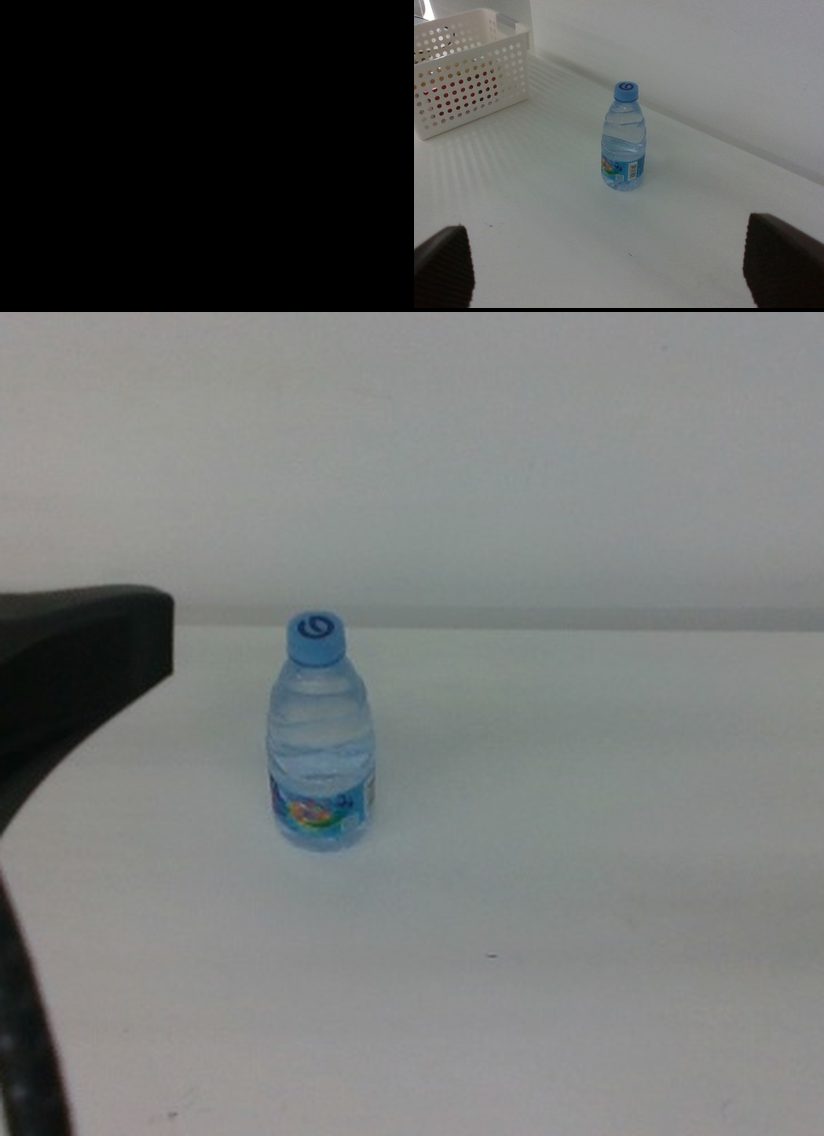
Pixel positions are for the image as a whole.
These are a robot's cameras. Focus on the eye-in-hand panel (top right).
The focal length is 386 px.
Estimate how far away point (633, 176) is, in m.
0.576
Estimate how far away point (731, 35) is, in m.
0.650
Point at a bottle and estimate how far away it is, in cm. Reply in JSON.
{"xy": [625, 141], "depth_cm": 53.0}
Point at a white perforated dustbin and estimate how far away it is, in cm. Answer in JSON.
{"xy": [451, 72], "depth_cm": 66.1}
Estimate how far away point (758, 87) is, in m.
0.661
